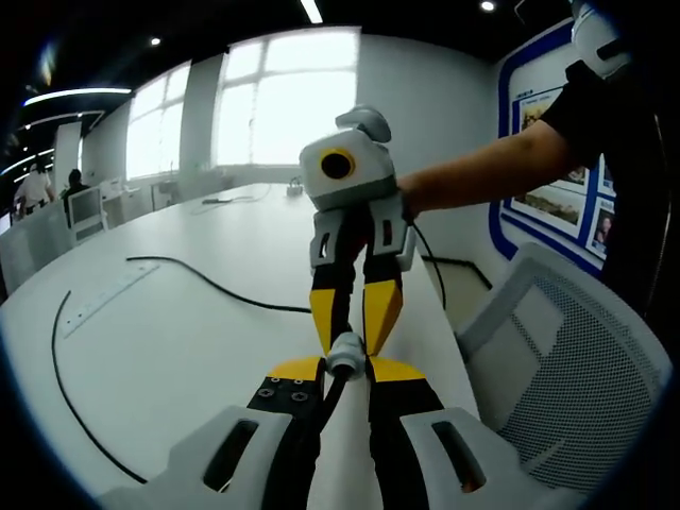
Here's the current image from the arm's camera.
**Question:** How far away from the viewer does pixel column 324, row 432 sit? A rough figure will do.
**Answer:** 15 cm

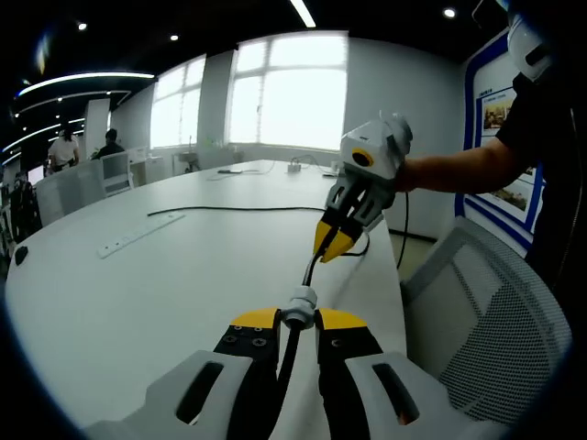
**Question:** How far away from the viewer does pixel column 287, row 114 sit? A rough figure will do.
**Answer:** 230 cm

